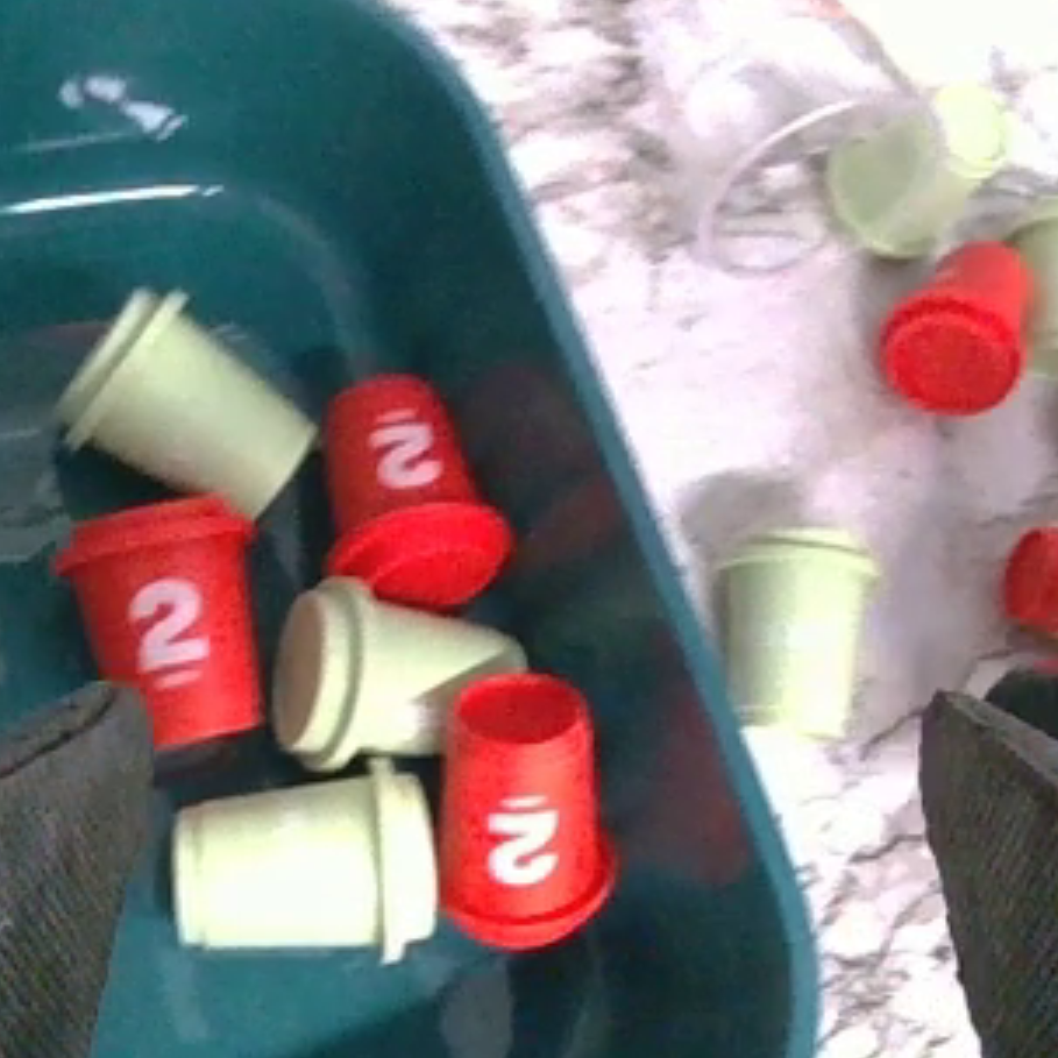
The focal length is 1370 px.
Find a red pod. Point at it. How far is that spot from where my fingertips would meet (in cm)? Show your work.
Where the fingertips would meet: at (486, 718), depth ≈ 15.0 cm
Red pod: at (424, 539), depth ≈ 26.2 cm
Ahead = object depth - fingertip depth = 26.2 - 15.0 = 11.2 cm
Right of the fingertips ≈ -1.7 cm
Down from the fingertips ≈ -2.1 cm
Distance = sqrt(ahead^2 + right^2 + down^2) = sqrt(11.2^2 + (-1.7)^2 + (-2.1)^2) = 11.5 cm
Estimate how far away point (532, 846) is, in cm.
24.3
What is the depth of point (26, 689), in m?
0.26
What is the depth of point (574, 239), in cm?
33.8
